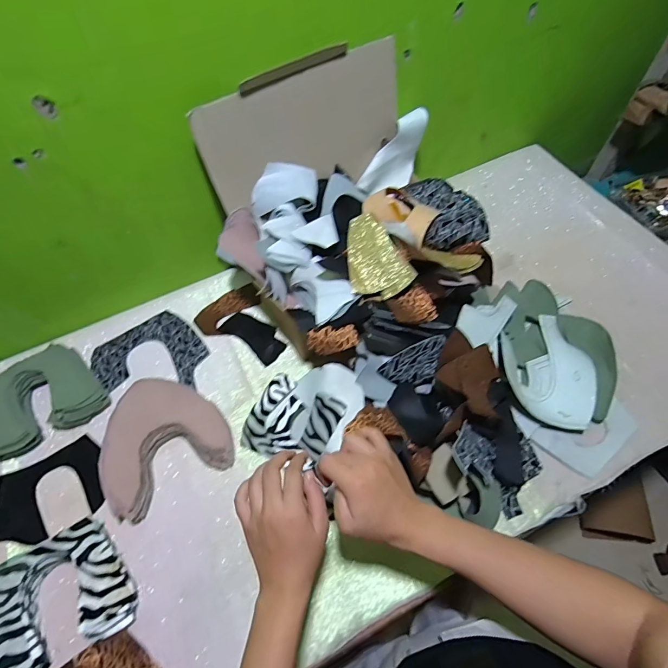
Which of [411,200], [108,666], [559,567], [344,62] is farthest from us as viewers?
[411,200]

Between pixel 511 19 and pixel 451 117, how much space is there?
0.499 ft

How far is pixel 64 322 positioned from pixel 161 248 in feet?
0.68

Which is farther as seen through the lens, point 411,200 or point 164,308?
point 164,308

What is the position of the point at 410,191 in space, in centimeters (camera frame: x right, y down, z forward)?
(12.3, -22.8, 61.0)

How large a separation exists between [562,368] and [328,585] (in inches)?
17.41

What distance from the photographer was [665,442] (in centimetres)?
52.6

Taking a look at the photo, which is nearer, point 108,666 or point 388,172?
point 108,666

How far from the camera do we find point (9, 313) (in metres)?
0.59

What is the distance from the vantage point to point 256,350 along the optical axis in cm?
63.7

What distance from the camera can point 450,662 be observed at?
0.36 m

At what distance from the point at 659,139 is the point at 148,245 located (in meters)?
1.24

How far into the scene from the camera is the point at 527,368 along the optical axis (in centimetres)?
57.9

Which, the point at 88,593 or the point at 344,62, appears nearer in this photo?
the point at 88,593

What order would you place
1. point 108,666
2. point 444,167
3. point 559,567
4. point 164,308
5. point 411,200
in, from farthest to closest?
point 444,167, point 164,308, point 411,200, point 108,666, point 559,567

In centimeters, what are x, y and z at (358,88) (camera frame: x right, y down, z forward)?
(3.5, -35.8, 55.6)

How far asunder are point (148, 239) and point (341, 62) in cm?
38.9

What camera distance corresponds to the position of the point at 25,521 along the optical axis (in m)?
0.51

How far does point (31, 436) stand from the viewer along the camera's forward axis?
0.56m

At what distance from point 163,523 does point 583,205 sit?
90.9 centimetres

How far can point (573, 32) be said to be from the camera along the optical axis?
69.0 cm

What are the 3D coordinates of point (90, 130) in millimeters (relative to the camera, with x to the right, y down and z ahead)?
(-292, -243, 456)

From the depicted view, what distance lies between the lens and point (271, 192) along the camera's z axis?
57.6cm
